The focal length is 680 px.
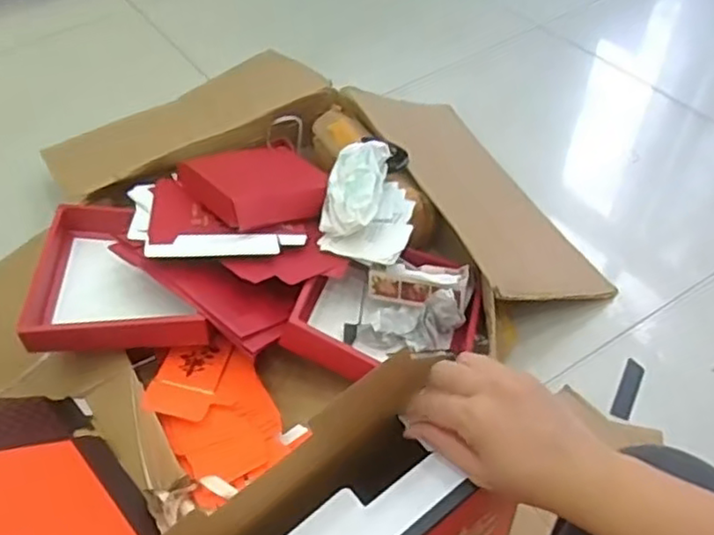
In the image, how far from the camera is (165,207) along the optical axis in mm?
1177

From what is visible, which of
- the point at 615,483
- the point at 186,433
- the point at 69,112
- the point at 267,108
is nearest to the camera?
the point at 615,483

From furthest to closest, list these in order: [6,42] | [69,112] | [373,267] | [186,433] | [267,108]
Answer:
[6,42], [69,112], [267,108], [373,267], [186,433]

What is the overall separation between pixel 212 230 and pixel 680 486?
0.840 metres

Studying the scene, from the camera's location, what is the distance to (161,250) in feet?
3.432

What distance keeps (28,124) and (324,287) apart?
1005 mm

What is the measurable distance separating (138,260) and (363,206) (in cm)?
36.9

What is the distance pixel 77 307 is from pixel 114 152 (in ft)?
1.181

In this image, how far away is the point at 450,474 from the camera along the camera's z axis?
49.7 cm

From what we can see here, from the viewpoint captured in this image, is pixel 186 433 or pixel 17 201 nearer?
pixel 186 433

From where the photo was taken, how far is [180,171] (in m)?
1.267

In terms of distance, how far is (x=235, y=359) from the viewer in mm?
1063

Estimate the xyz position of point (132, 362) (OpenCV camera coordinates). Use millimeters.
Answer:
(-365, 154, 1073)

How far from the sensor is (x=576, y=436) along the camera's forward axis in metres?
0.449

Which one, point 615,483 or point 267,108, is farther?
point 267,108

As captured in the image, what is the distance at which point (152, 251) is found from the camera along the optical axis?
3.425ft

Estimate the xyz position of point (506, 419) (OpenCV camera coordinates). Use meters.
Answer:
(0.098, 0.101, 0.450)

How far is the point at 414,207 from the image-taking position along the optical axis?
3.851 feet

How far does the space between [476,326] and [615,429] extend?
25.6 cm

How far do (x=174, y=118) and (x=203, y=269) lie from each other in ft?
1.407

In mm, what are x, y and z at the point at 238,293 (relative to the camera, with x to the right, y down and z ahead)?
(-188, 42, 1059)

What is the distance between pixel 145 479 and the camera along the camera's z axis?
0.942 m
